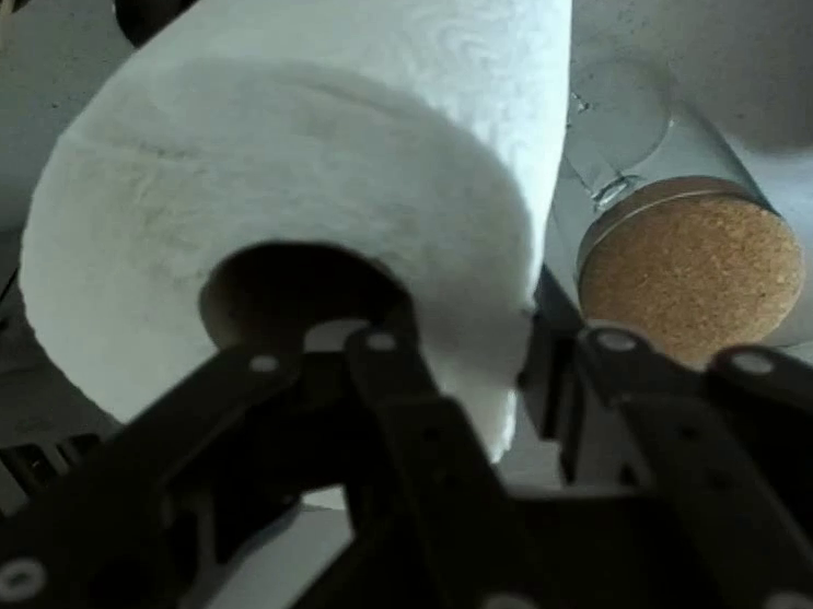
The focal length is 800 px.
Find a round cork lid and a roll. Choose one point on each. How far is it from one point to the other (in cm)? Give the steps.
Round cork lid: at (694, 268), depth ~ 42.2 cm
Roll: at (300, 175), depth ~ 13.9 cm
Gap across the image ~ 20.8 cm
Depth gap = 42.2 - 13.9 = 28.3 cm
Total distance = sqrt(gap across the image**2 + depth gap**2) = sqrt(20.8**2 + 28.3**2) = 35.1 cm
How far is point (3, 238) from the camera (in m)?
0.69
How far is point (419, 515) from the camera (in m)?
0.08
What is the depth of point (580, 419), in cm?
13.0
